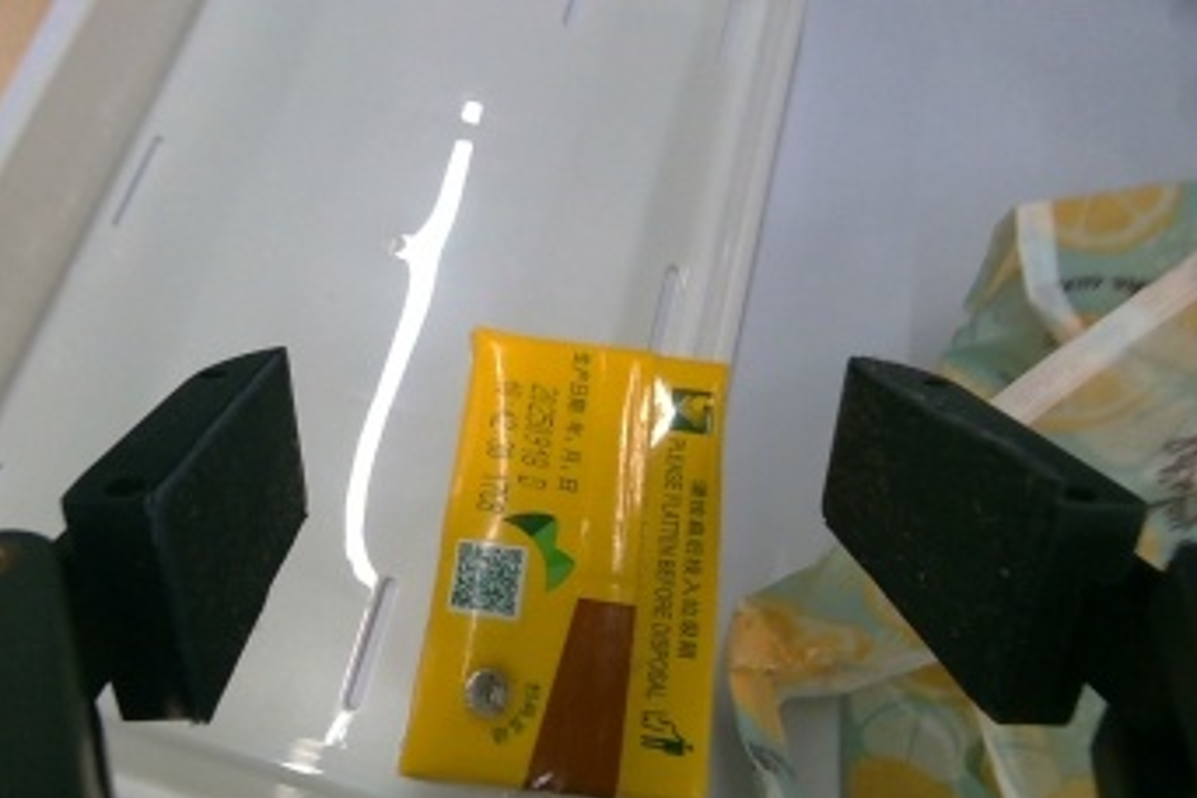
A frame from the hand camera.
Prompt: Of the two, the lemon-print fabric bag near (1104,264) and the flat yellow drink carton near (568,593), which one is farther back?
Response: The lemon-print fabric bag

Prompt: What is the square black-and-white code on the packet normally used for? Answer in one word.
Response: Scanning

Prompt: the flat yellow drink carton near (568,593) how wide
Response: Roughly 1.5 inches

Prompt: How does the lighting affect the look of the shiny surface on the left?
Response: Light reflects off it as a bright, curved white streak of glare.

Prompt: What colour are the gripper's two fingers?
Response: Black

